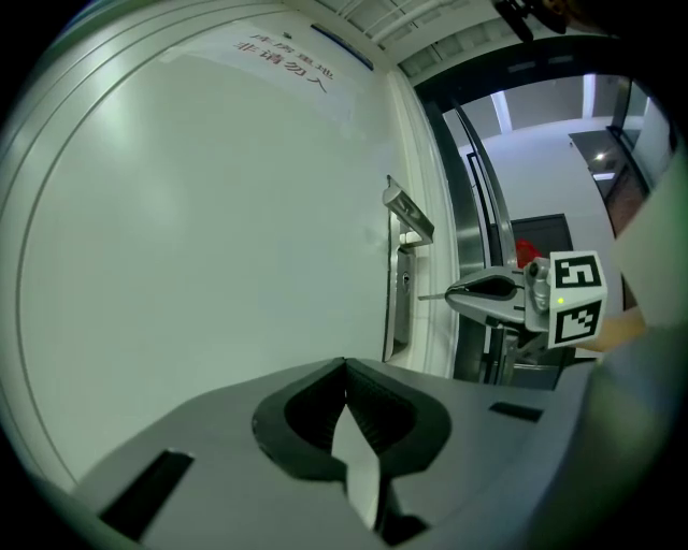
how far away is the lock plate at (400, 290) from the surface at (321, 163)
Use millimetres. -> About 220 mm apart.
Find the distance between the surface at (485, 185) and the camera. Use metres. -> Its depth is about 1.030 m.
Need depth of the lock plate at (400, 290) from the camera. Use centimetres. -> Approximately 25.7 cm.
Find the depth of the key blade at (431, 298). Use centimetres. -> 28.8 cm, roughly.
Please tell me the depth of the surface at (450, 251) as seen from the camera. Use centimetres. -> Roughly 34.2 cm from the viewpoint.
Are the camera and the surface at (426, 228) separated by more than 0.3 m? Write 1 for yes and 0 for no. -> 0
